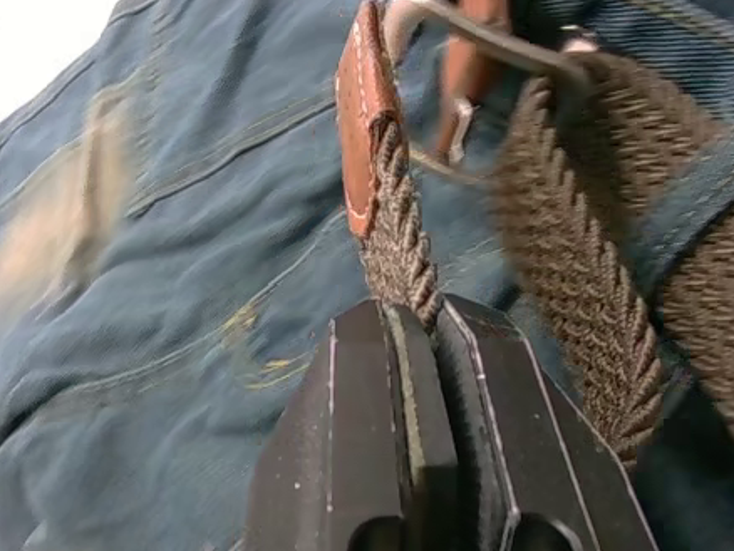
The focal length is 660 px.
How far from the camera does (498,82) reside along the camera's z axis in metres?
0.144

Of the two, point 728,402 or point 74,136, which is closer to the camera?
point 728,402

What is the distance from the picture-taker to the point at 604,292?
0.350 feet

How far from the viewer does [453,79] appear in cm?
15.4

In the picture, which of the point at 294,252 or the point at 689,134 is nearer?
the point at 689,134

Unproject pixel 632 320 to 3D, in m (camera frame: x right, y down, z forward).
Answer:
(0.042, 0.007, 0.103)

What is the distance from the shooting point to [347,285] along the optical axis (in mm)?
220

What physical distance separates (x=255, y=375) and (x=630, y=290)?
0.531 feet

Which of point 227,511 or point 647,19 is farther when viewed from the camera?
point 227,511

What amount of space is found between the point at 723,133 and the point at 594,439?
0.074 m

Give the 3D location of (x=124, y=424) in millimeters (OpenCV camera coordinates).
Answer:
(-103, 63, 277)

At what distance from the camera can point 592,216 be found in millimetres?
114

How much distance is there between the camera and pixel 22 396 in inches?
12.43

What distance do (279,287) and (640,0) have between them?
15.4 cm

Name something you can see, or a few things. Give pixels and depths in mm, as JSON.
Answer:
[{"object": "silver buckle", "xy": [490, 37], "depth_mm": 123}]

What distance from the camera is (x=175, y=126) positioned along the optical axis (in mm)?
341

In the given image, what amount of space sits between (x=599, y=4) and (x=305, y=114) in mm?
155

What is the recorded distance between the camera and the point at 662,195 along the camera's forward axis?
4.56 inches
